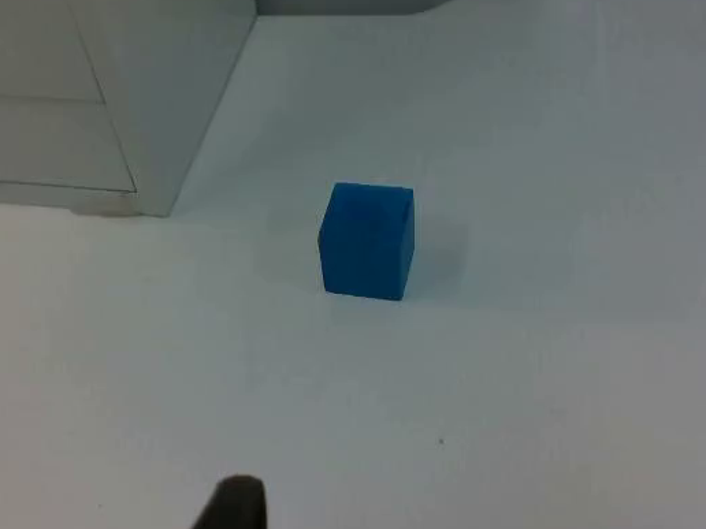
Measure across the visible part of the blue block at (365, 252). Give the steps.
Actual size ≈ 6.8 cm
Endpoints: (362, 296), (371, 185)
Apparent size = √((371 − 362)² + (296 − 185)²) = 111 px
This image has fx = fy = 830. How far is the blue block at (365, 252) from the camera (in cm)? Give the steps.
Distance from the camera = focal length × actual size / apparent size = 830 × 6.8 / 111 = 50.8 cm
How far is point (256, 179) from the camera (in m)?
0.605
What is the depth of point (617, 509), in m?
0.418
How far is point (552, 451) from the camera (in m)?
0.441
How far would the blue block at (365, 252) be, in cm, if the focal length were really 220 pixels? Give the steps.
Distance from the camera = focal length × actual size / apparent size = 220 × 6.8 / 111 = 13.5 cm
